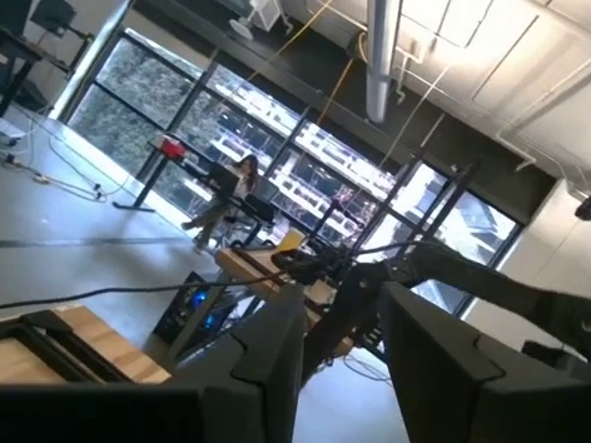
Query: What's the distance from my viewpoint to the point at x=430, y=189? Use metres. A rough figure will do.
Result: 4.39 m
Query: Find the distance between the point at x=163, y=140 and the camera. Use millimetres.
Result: 4460 mm
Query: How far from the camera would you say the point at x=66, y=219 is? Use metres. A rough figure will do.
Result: 3.35 m
